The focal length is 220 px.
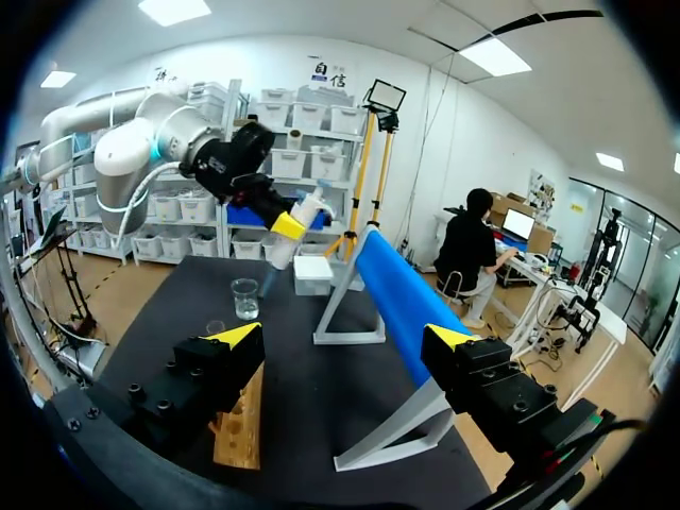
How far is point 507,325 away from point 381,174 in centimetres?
200.9

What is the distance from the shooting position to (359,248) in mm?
386

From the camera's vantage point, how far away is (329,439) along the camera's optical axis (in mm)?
254

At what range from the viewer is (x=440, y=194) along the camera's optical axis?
2.63m

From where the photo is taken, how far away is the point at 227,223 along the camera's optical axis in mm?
1742

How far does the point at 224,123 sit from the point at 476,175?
305.5 centimetres

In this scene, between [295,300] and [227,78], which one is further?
[227,78]

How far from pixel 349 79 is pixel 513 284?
3.50m

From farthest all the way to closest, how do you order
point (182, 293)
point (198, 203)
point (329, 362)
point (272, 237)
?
point (272, 237) → point (198, 203) → point (182, 293) → point (329, 362)

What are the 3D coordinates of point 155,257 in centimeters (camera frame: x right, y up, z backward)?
(-195.6, -9.9, -171.1)

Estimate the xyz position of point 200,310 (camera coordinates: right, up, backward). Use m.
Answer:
(-0.369, -0.160, -0.472)

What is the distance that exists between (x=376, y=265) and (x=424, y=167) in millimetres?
2535

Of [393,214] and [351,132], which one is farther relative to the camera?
[393,214]

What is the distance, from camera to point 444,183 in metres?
2.58

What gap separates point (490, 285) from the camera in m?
1.57

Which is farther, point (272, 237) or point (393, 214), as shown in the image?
point (393, 214)

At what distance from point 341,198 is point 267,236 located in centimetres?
89.0

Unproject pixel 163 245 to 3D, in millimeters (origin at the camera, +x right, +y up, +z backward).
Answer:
(-1818, 22, -1708)

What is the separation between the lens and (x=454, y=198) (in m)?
2.68

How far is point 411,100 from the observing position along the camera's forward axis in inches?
83.21

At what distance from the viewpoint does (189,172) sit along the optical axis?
250 millimetres

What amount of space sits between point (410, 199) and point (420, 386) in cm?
260.2

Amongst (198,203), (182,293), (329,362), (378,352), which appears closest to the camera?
(329,362)
